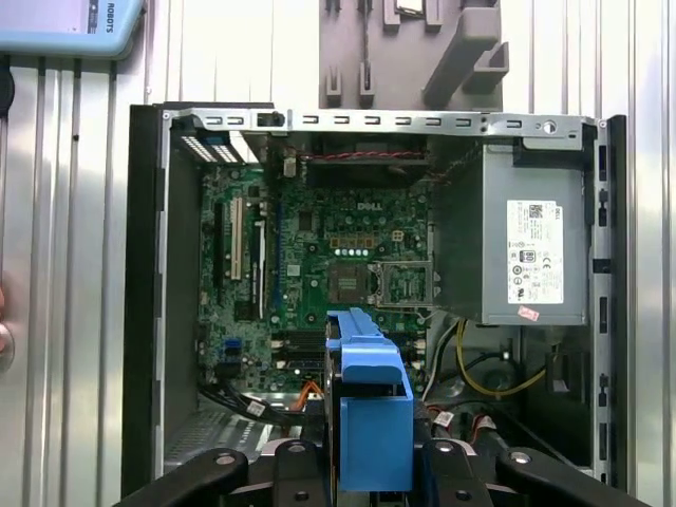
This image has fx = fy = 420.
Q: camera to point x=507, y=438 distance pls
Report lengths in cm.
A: about 37.6 cm
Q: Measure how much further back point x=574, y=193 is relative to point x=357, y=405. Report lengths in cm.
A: about 19.5 cm
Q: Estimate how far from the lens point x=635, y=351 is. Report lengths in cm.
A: about 47.6 cm
